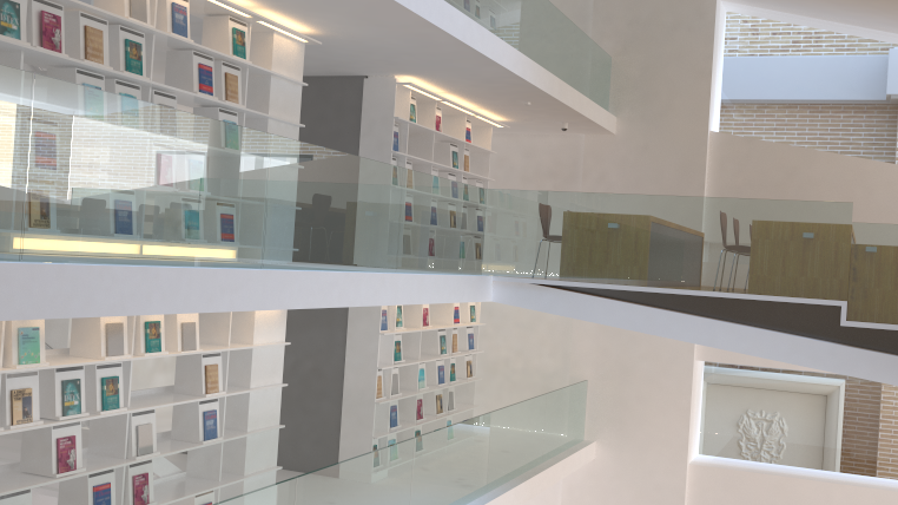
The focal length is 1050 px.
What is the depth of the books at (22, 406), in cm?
575.5
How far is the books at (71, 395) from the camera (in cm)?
610.1
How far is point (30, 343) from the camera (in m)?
5.743
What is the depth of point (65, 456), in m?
6.069
